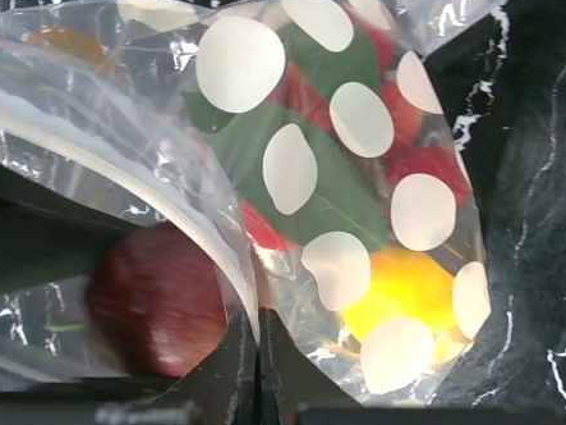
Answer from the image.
Query: What distance separates pixel (156, 307) from the zip-top bag at (360, 199)? I need it in cm. A rough figure will do.
Result: approximately 8 centimetres
Query: How much distance separates the camera from the zip-top bag at (360, 199)? I need it in cm. A rough figure will do.
Result: approximately 18 centimetres
Query: How far away does pixel (180, 67) sit from the point where this was shot? I need it in cm. A rough figure will do.
Result: approximately 17 centimetres
Query: Tell me the distance from the viewpoint to pixel (547, 159). I need it in cm. A rough figure will do.
Result: approximately 27 centimetres
Query: Given pixel (164, 241) and pixel (547, 359), return the one farther from the camera.
Result: pixel (547, 359)
Query: How much distance separates the camera from pixel (486, 374)? I need it in cm. A rough figure will do.
Result: approximately 30 centimetres
